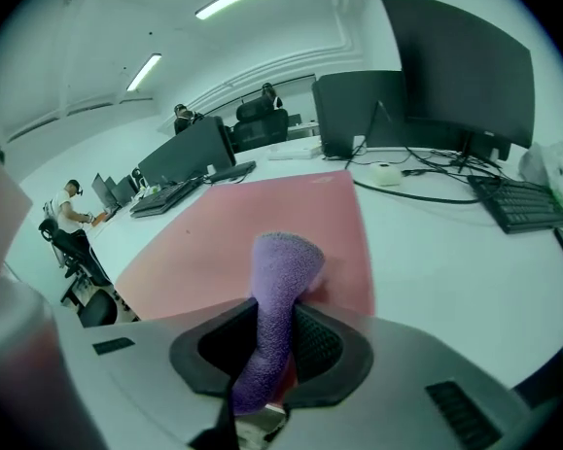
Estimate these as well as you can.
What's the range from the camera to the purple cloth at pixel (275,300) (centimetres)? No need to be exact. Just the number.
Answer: 9
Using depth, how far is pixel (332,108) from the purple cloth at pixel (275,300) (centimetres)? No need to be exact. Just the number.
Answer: 51
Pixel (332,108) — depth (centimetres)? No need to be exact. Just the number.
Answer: 37
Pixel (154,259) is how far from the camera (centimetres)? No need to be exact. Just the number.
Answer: 23
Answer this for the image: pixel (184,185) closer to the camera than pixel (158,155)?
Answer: Yes.
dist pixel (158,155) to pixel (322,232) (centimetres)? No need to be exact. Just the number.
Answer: 97
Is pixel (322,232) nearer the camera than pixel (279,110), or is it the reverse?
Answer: pixel (322,232)
